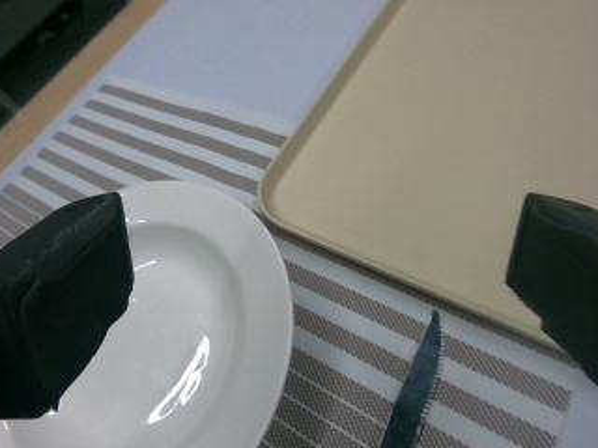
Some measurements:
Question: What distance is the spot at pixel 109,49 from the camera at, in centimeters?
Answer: ~46.3 centimeters.

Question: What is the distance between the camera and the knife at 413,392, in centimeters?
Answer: ~20.5 centimeters.

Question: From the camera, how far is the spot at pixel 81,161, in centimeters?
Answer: ~36.5 centimeters.

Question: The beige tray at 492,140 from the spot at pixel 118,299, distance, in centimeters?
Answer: ~26.3 centimeters.

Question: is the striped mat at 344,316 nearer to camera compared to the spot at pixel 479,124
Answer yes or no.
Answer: Yes.

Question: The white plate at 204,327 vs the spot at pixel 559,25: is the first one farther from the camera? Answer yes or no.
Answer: No.

